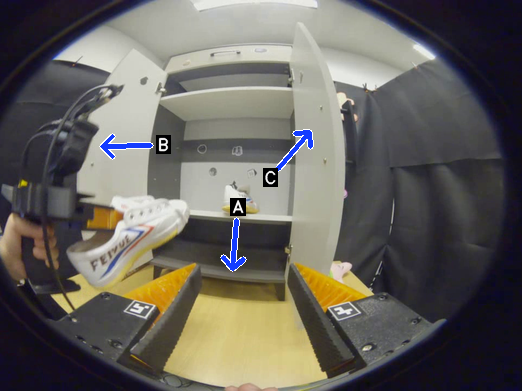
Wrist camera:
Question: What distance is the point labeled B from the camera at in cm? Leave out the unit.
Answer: 27.1

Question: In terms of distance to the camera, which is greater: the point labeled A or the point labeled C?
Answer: point labeled A

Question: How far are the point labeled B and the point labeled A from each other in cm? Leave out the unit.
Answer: 55.6

